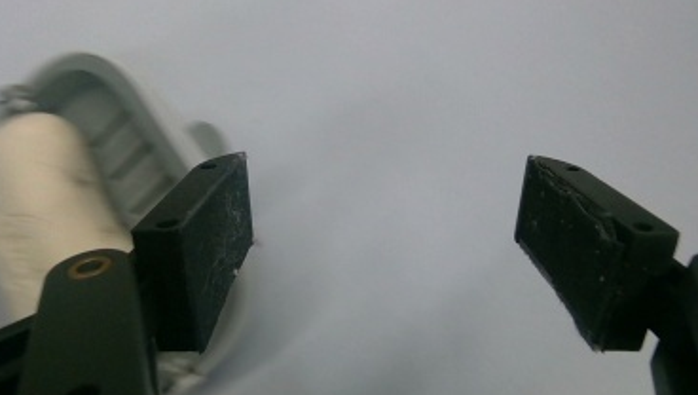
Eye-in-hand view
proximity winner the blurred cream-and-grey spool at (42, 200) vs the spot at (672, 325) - The spot at (672, 325)
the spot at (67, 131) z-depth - 0.167 m
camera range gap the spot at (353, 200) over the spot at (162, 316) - 0.128 m
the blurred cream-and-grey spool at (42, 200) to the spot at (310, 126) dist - 0.117 m
